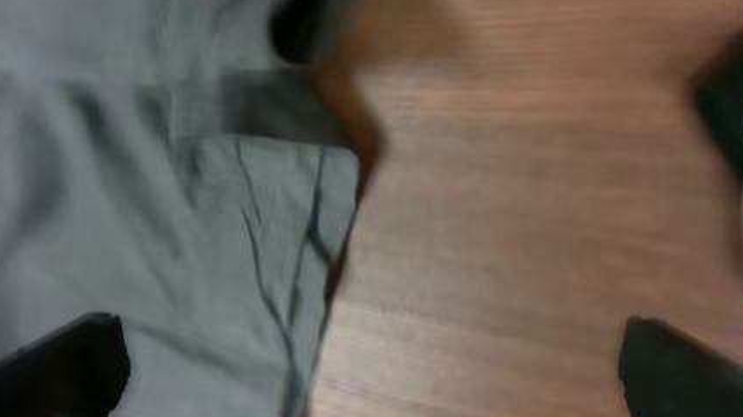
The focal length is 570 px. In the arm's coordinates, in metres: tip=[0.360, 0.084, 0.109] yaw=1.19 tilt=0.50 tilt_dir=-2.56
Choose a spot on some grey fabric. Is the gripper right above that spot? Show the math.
Grey fabric: at (91, 162)
Where the gripper would land: (510, 187)
Error right in the picture ≈ -0.221 m
Error up in the picture ≈ -0.011 m (as if seen from straight overhead; perspective puts the point's pixel above the landing spot)
Picture right, in the arm's axes = (cos(yaw), sin(yaw)) = (cos(1.19), sin(1.19)) = (0.372, 0.928)
Picture up, in the arm's axes = (-sin(yaw), cos(yaw)) = (-0.928, 0.372)
Move = error right × picture right + error up × picture up = -0.221 × (0.372, 0.928) + (-0.011) × (-0.928, 0.372) = (-0.072, -0.209) m
Target = tip + move = (0.360, 0.084) + (-0.072, -0.209) = (0.288, -0.125) m
Length of the move = √((-0.072)² + (-0.209)²) = 0.221 m
Lined up (within 0.02 m)? 0.221 ≥ 0.02, so no
